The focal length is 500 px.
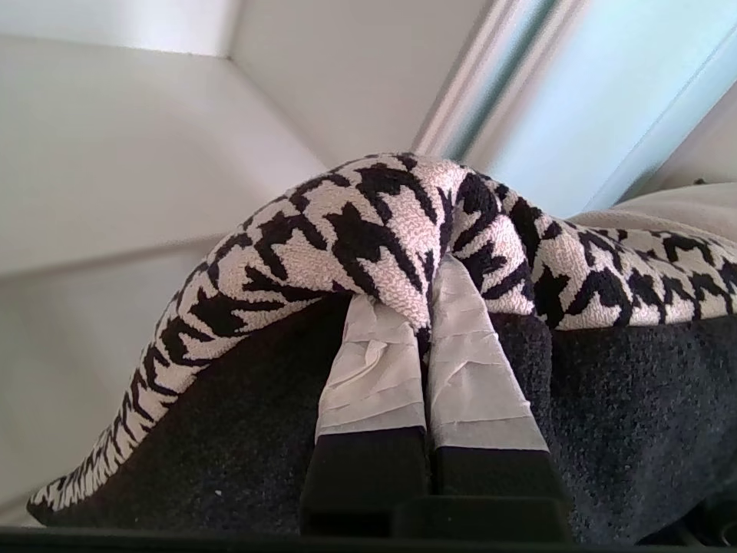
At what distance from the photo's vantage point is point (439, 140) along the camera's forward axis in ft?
2.230

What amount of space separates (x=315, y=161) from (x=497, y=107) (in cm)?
31.7

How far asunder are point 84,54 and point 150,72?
0.090 metres

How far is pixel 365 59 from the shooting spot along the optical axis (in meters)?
0.758

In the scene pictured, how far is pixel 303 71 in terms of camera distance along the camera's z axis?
856 mm

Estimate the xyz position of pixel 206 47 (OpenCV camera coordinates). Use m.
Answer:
(-0.283, -0.399, 0.881)

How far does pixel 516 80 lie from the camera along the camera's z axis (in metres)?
0.658

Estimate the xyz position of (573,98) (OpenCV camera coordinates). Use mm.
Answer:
(322, -279, 801)

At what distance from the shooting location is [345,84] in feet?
2.605

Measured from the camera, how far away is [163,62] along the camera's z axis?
0.826 m

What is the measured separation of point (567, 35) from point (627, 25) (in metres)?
0.173

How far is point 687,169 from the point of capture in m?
1.840

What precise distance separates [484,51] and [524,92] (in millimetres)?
86

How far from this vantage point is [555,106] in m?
0.765

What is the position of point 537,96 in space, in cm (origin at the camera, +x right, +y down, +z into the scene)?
(22.9, -24.5, 69.5)

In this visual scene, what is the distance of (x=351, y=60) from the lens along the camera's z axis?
0.779 m
